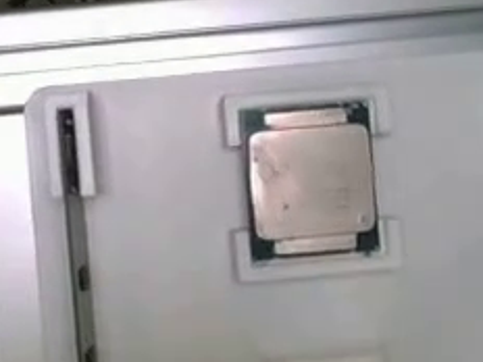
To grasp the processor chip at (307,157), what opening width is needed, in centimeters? Around 4.2 cm across.
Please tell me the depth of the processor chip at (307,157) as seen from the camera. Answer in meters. 0.280 m, roughly.
